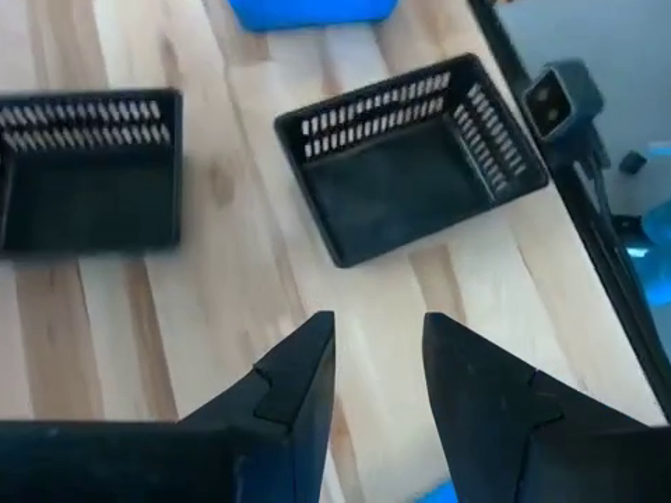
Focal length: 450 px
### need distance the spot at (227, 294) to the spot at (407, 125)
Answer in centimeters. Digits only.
19

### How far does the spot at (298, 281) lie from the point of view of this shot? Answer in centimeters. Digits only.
33

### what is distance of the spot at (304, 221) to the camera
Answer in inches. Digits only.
13

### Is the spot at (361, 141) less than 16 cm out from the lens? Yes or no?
No.

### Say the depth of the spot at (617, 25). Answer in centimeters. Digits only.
143

